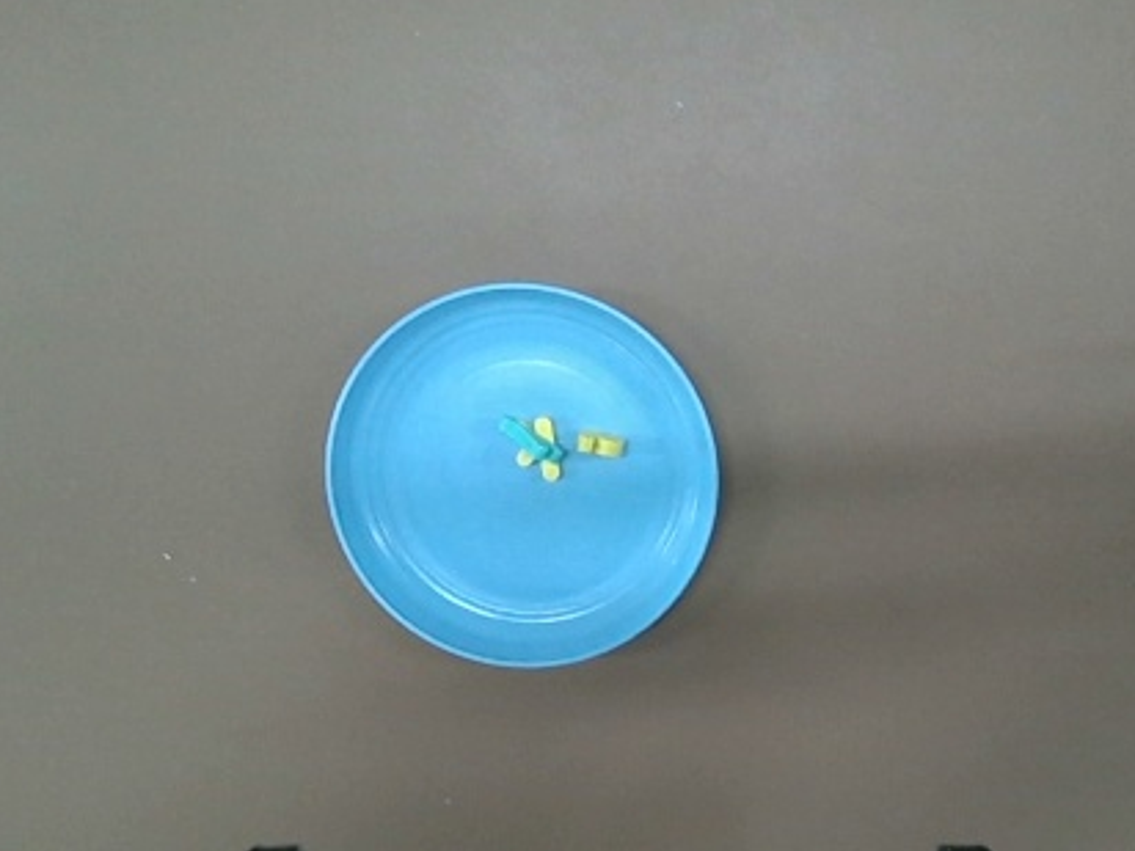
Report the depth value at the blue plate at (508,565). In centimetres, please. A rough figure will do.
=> 56cm, roughly.
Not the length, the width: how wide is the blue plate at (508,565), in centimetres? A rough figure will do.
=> Roughly 20cm.
